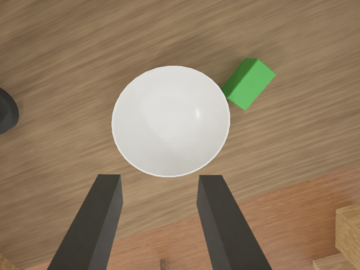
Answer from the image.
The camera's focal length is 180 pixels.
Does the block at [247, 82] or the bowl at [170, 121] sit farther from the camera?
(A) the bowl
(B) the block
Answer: (A) the bowl
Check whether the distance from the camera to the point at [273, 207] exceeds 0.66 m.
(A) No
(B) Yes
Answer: (B) Yes
